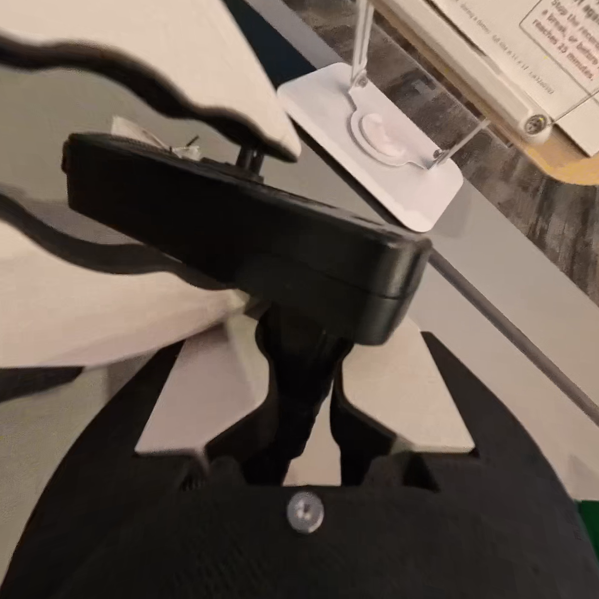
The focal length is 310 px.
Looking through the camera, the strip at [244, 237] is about 0.075 meters away.
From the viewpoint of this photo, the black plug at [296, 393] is 0.092 meters away.
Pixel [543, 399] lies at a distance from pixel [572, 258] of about 2.186 meters.
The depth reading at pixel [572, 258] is 1.886 meters.
